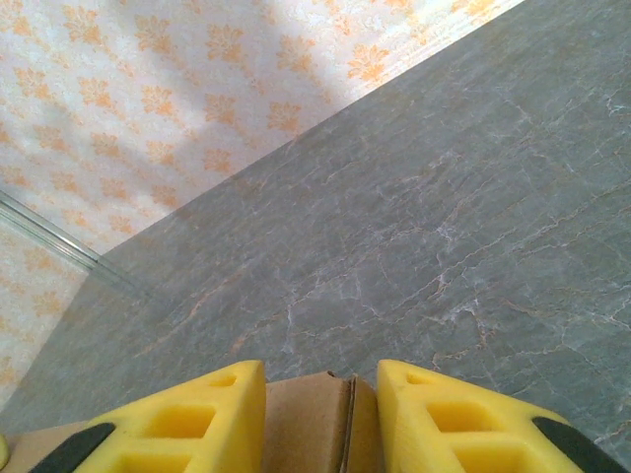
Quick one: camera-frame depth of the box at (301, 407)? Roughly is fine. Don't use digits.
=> Ten centimetres.
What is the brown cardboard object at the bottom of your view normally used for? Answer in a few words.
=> Packing or storing things
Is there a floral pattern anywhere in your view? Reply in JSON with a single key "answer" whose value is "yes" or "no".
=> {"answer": "yes"}
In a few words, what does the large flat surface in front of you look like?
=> Dark grey, marble-patterned surface
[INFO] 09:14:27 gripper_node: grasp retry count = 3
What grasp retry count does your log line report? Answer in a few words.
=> 3 retries
